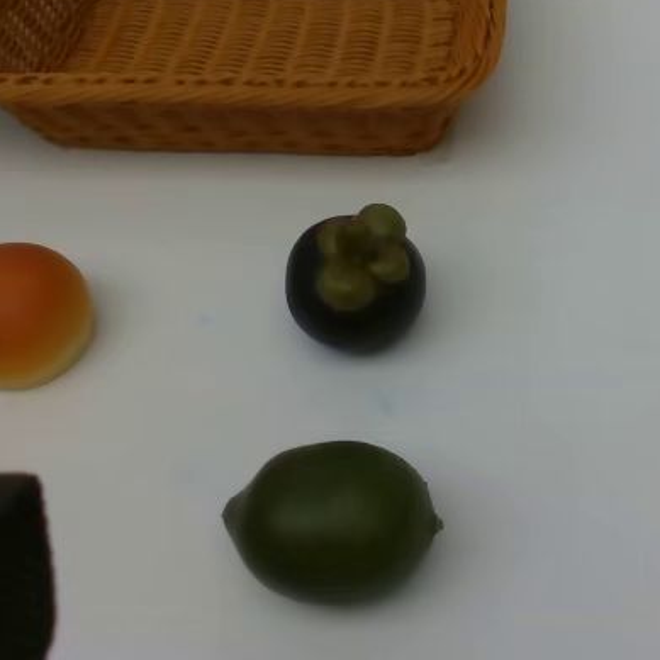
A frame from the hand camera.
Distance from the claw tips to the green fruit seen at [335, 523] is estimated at 0.251 m.
